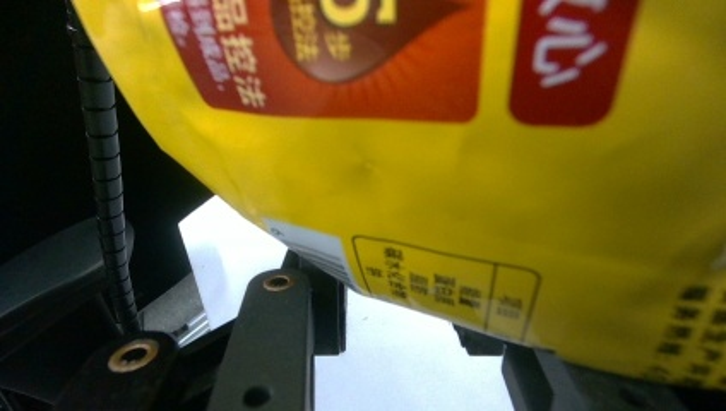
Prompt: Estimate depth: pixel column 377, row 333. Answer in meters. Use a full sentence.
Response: Along the camera's viewing axis, pixel column 377, row 333 is 0.228m out.

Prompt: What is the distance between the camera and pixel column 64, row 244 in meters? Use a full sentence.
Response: The distance between the lens and pixel column 64, row 244 is 0.278m.

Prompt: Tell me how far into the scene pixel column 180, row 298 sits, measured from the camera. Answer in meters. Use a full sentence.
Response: The camera is separated from pixel column 180, row 298 by 1.356m.

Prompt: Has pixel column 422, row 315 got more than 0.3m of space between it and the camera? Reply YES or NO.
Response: NO

